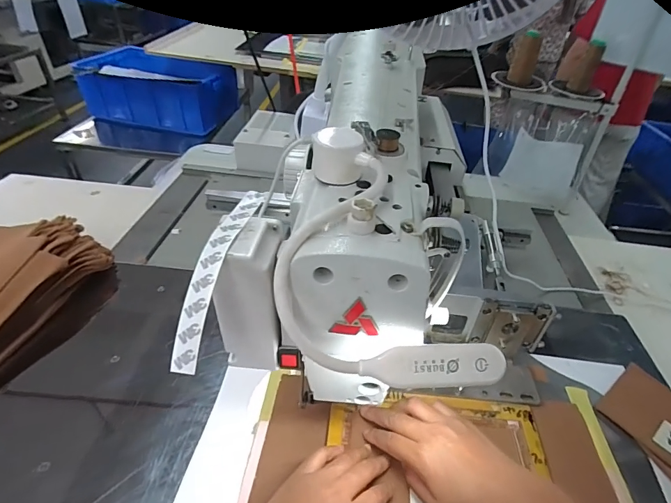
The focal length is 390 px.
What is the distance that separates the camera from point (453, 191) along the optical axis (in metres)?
0.736

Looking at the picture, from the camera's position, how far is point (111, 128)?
5.437ft

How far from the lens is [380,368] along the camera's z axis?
26.3 cm

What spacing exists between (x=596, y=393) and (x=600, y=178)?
1.879m

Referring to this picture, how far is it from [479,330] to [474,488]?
7.26 inches

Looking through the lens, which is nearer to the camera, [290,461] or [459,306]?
[290,461]

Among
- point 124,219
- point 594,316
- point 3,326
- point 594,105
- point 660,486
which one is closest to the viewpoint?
point 660,486

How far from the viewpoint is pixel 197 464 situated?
0.390m

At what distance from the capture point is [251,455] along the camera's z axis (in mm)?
396

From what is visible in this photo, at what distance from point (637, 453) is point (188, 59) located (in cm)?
181.1

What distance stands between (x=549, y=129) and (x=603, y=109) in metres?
0.132

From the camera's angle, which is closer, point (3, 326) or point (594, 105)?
point (3, 326)

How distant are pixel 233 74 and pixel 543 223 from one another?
1431mm

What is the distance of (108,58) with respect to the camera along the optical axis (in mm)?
1763

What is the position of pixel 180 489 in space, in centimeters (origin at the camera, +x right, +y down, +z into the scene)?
(-14.1, 21.9, 37.2)

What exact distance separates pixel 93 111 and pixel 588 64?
1.710 meters

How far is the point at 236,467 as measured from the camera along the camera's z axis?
388 mm

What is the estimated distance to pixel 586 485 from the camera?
39.0 centimetres

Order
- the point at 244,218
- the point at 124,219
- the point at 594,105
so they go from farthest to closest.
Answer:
1. the point at 594,105
2. the point at 124,219
3. the point at 244,218

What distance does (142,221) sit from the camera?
723mm

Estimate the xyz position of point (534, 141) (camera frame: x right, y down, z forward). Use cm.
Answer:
(54.0, -29.8, 100.4)

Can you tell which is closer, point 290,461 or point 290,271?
point 290,271

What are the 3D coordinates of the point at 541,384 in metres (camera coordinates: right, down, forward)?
(0.259, 0.167, 0.465)
